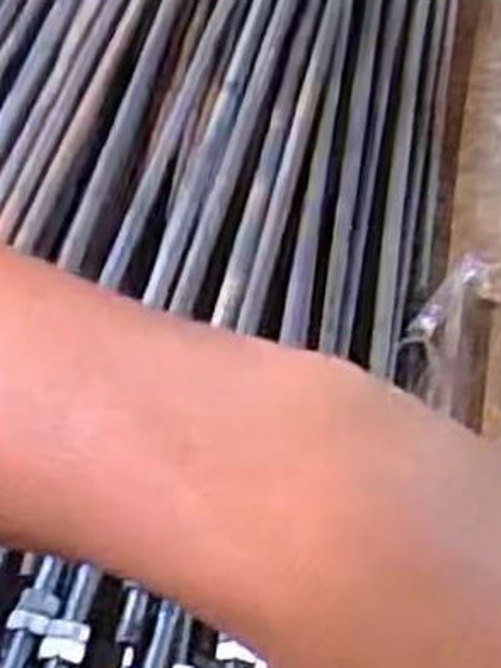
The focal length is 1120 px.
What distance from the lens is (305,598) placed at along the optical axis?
0.172 meters

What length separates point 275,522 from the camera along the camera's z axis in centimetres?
17.4

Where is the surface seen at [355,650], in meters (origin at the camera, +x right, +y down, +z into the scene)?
(0.017, 0.050, 0.173)

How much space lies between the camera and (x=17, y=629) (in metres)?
0.507

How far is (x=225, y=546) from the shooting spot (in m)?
0.174

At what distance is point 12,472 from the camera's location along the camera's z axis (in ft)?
0.610

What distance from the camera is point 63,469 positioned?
0.181 metres

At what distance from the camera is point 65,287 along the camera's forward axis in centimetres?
20.7

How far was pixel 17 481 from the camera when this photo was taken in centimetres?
18.6

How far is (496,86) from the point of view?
0.874 metres

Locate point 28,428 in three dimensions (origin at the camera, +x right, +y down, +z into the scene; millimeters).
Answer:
(-36, 15, 183)
